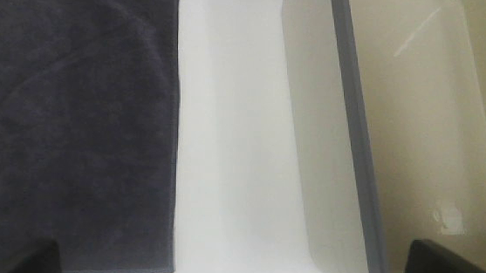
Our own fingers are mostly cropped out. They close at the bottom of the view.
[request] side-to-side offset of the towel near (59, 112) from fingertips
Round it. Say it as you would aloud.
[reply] left seventeen centimetres
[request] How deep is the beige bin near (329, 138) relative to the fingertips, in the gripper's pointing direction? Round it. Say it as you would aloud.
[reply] twenty-two centimetres
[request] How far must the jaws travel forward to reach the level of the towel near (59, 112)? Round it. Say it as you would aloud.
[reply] thirty-five centimetres
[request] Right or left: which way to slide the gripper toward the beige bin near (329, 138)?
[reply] right
